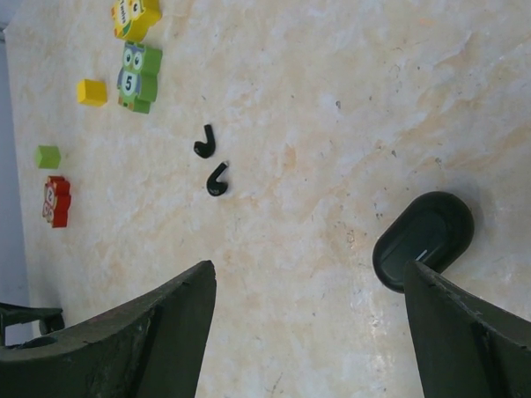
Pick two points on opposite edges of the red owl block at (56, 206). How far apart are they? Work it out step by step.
True size ≈ 7.6 cm
Edge pixels: (55, 227), (58, 176)
Size in the image = √((58 - 55)² + (227 - 176)²) = 51 px
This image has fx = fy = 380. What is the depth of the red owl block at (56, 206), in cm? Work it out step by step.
Distance = focal length · true size / size in the image = 380 · 7.6 / 51 = 56.6 cm
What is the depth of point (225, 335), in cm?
35.1
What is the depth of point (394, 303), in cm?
24.6
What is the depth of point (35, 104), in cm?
64.2
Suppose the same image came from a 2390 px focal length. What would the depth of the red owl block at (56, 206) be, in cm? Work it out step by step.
Distance = focal length · true size / size in the image = 2390 · 7.6 / 51 = 356.2 cm
